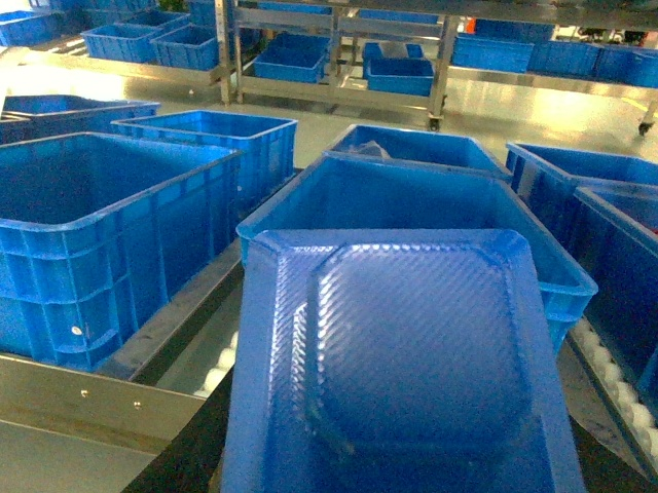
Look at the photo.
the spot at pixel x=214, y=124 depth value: 124 centimeters.
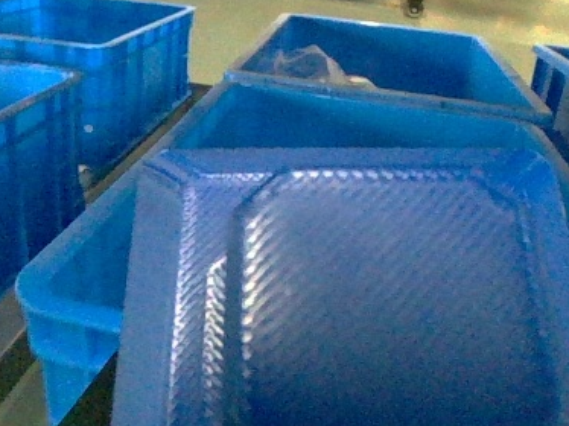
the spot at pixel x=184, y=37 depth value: 106 centimeters.
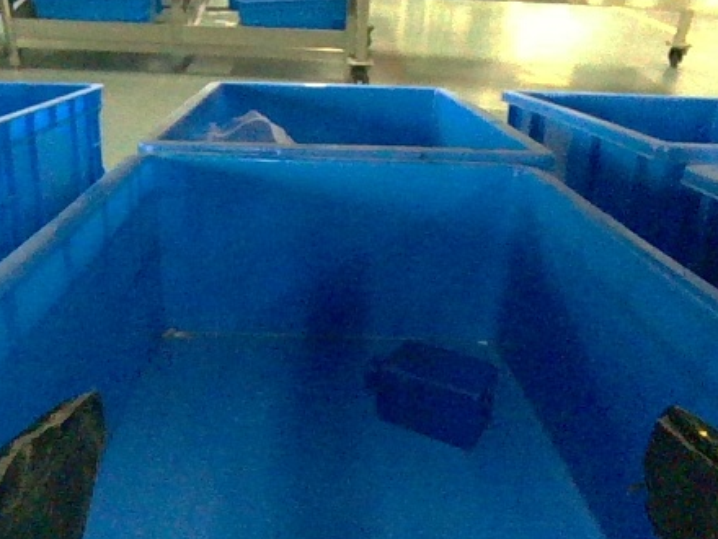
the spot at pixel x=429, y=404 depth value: 44 centimeters.
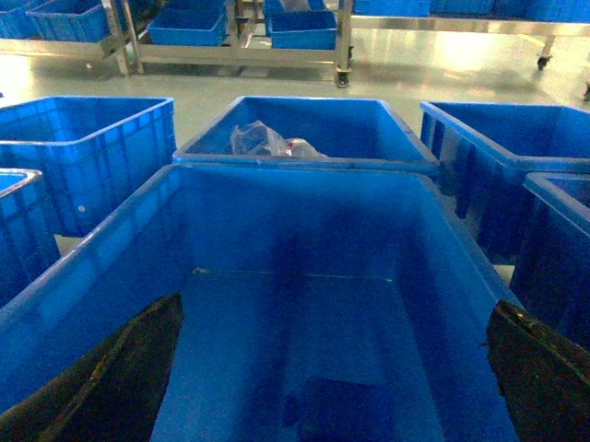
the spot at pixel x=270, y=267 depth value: 52 centimeters.
